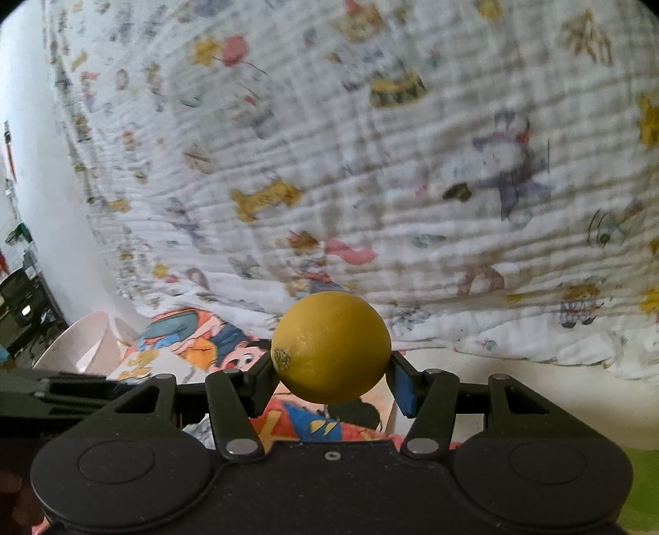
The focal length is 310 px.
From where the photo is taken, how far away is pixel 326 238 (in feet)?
0.784

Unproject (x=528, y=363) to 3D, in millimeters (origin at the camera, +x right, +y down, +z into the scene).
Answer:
(155, 63, 204)

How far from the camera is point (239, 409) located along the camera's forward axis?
0.072 m

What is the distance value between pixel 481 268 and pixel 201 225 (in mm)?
265

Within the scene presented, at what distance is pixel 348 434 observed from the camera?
20.4cm

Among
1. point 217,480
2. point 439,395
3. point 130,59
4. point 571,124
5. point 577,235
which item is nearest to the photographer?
point 217,480

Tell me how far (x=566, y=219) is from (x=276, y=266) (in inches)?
9.33

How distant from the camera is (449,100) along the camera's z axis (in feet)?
0.483

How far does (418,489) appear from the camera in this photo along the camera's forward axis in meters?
0.042

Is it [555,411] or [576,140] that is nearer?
[555,411]

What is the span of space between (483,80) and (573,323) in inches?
7.53

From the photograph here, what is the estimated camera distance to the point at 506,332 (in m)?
0.217

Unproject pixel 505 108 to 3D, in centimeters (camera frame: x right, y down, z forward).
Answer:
(9.8, -10.0, 13.4)

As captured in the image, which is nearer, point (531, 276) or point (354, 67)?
point (354, 67)

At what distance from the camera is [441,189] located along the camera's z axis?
7.11 inches

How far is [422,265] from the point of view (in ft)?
0.711

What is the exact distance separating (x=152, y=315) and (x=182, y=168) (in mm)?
318

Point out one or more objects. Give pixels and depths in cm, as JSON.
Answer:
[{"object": "white bowl", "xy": [82, 345], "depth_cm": 87.0}, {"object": "yellow lemon", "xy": [330, 346], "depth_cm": 11.8}]
